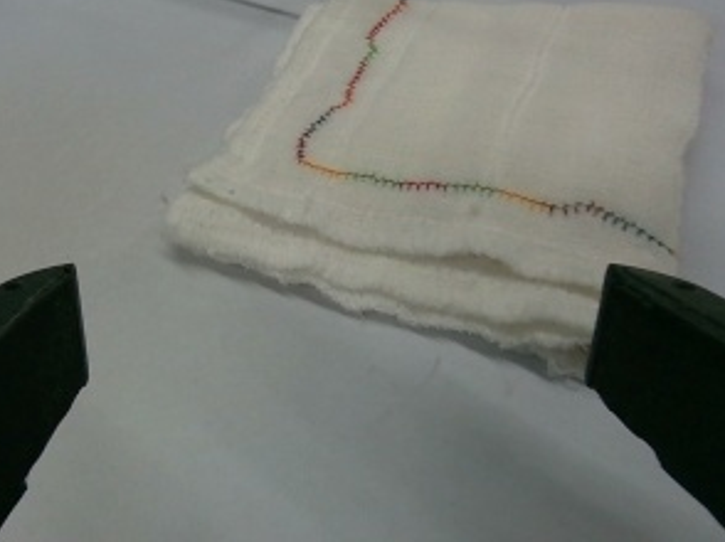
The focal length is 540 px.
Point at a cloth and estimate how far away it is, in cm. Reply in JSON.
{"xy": [447, 168], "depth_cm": 16.0}
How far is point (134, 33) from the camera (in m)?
0.280
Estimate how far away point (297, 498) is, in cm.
12.8
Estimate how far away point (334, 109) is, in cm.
18.8
